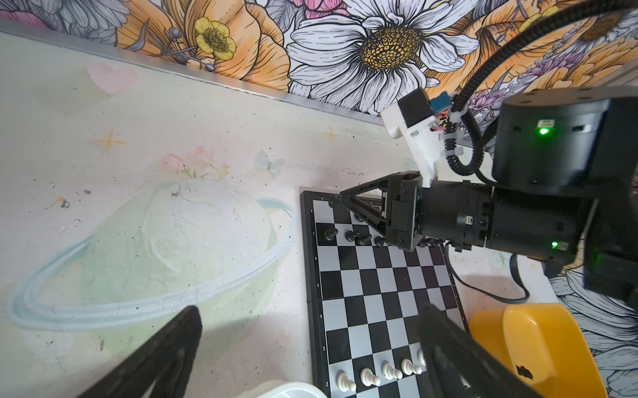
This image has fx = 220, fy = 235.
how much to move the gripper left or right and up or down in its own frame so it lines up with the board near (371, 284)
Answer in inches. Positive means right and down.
(+3.5, +6.7)

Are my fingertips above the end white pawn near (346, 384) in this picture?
yes

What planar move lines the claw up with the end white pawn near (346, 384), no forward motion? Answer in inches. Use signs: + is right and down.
(+1.6, +7.9)

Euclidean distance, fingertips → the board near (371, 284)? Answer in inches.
10.1

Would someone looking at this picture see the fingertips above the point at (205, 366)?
yes

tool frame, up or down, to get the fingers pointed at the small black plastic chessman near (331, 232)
down

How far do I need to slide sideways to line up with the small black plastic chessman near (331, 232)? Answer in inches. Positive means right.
+1.2

